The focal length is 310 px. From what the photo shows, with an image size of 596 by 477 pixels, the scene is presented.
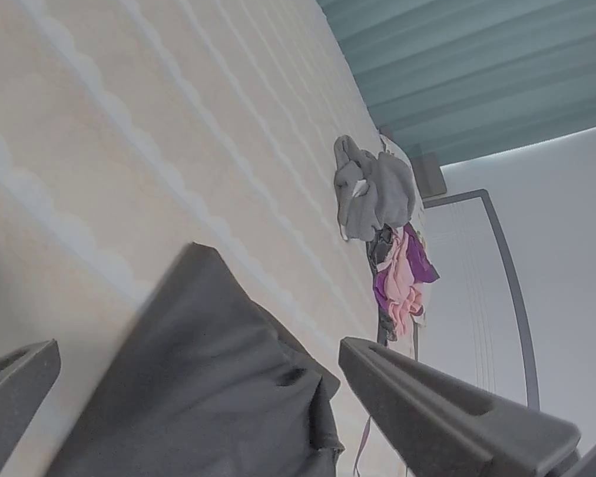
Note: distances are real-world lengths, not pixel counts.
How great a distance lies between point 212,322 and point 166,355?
0.134ft

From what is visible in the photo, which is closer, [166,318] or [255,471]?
[166,318]

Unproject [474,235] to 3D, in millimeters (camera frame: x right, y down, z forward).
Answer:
(821, 1, 1399)

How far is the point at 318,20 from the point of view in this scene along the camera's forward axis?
830 millimetres

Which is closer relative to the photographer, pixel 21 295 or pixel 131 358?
pixel 21 295

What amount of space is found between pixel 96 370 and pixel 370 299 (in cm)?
59.0

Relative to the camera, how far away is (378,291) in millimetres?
706

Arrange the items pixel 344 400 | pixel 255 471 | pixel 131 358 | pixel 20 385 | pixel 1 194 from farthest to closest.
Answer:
1. pixel 344 400
2. pixel 255 471
3. pixel 131 358
4. pixel 1 194
5. pixel 20 385

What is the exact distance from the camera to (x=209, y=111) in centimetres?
23.4

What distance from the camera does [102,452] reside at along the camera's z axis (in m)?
0.105

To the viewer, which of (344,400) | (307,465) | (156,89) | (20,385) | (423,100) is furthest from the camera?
(423,100)

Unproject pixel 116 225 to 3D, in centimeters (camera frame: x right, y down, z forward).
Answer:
(-9.6, -0.5, 14.3)

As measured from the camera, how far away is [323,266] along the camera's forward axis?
0.415m

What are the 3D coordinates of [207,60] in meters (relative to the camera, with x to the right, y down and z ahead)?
(-0.075, -0.162, 0.241)

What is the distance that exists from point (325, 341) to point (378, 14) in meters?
1.486

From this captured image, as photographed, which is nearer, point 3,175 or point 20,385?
point 20,385

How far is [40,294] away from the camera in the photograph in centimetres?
10.1

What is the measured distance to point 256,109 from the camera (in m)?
0.311

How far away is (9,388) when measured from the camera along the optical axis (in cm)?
4.8

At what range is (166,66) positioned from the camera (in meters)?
0.191

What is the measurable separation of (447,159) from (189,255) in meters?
1.942

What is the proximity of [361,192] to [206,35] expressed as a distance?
1.195ft

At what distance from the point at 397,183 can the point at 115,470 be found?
22.45 inches
